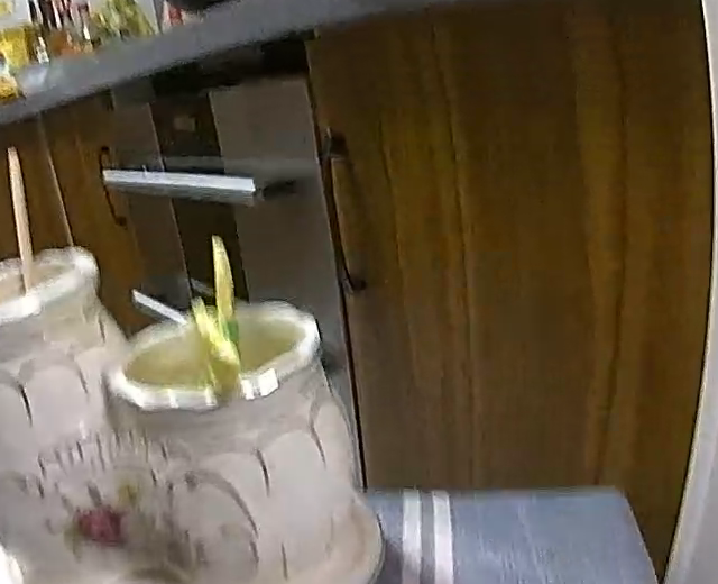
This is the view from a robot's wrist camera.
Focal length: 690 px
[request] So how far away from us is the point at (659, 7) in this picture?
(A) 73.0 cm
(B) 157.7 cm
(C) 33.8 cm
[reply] (C)
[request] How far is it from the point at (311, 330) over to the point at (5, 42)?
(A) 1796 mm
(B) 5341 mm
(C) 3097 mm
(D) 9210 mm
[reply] (A)
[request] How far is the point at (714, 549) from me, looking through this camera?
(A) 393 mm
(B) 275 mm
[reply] (B)
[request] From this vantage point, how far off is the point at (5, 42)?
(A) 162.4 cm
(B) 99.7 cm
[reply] (A)
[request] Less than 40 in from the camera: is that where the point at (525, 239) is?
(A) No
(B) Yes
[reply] (B)
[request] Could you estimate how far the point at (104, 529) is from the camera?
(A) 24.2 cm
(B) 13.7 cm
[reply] (A)
